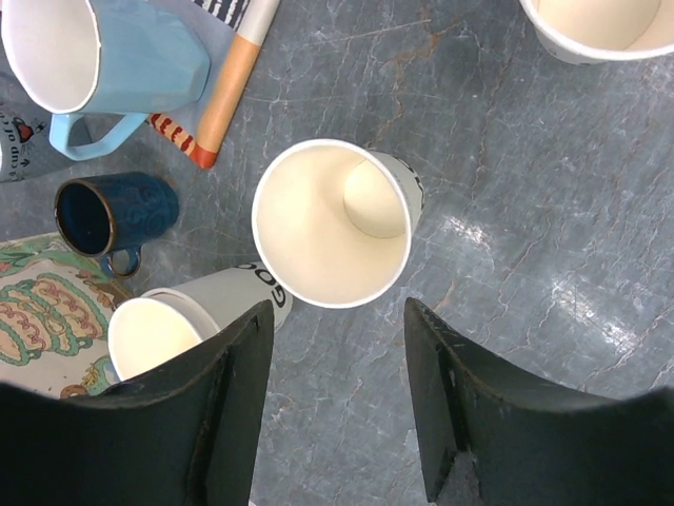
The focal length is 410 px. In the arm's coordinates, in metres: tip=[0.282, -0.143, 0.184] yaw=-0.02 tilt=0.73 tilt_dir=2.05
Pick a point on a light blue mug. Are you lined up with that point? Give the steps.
Light blue mug: pixel (106, 54)
Going straight down, the gripper lands at: (434, 223)
Offset right in the picture ≈ -0.169 m
Offset up in the picture ≈ 0.109 m
Picture right, in the arm's axes = (cos(yaw), sin(yaw)) = (cos(-0.02), sin(-0.02)) = (1.000, -0.020)
Picture up, in the arm's axes = (-sin(yaw), cos(yaw)) = (0.020, 1.000)
Move = offset right × picture right + offset up × picture up = -0.169 × (1.000, -0.020) + 0.109 × (0.020, 1.000) = (-0.167, 0.112) m
Goal = tip + move = (0.282, -0.143) + (-0.167, 0.112) = (0.115, -0.031) m
Length of the move = √((-0.167)² + 0.112²) = 0.201 m
Lined up (within 0.02 m)? 0.201 ≥ 0.02, so no
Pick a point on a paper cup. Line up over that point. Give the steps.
Paper cup: pixel (600, 25)
Going straight down, the gripper lands at: (434, 223)
Offset right in the picture ≈ 0.092 m
Offset up in the picture ≈ 0.122 m
Picture right, in the arm's axes = (cos(yaw), sin(yaw)) = (cos(-0.02), sin(-0.02)) = (1.000, -0.020)
Picture up, in the arm's axes = (-sin(yaw), cos(yaw)) = (0.020, 1.000)
Move = offset right × picture right + offset up × picture up = 0.092 × (1.000, -0.020) + 0.122 × (0.020, 1.000) = (0.094, 0.120) m
Goal = tip + move = (0.282, -0.143) + (0.094, 0.120) = (0.376, -0.023) m
Length of the move = √(0.094² + 0.120²) = 0.152 m
Lined up before the move (within 0.02 m)? 0.152 ≥ 0.02, so no
